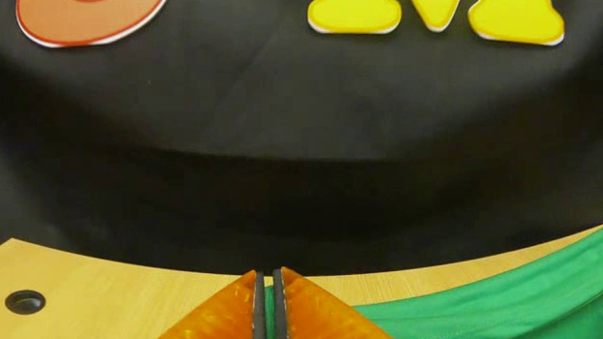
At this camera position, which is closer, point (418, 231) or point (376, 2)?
point (376, 2)

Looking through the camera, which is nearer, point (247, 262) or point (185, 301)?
point (185, 301)

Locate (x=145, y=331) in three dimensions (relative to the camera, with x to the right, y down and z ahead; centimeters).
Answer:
(-14.0, 19.4, 24.3)

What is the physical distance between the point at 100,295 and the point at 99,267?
0.060m

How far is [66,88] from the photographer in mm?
301

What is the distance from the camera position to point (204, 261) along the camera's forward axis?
0.419m

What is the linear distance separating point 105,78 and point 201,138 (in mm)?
148

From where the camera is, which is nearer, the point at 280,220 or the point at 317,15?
the point at 317,15

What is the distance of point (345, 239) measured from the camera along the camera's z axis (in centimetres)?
40.7

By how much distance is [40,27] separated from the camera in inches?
10.48

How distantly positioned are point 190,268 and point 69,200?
8.53 inches

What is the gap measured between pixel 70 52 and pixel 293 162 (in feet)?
1.065

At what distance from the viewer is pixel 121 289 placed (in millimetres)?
292

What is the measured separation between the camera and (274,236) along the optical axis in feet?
1.311

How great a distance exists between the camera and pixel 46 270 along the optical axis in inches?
10.72

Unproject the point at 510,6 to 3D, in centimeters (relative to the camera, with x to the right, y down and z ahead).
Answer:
(27.7, -20.7, 27.6)

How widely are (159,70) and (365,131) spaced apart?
246 millimetres

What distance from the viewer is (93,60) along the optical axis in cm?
29.3

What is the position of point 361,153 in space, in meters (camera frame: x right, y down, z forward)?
(0.067, -0.019, 0.346)

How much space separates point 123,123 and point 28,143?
0.189 m

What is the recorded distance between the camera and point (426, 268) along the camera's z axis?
0.393m
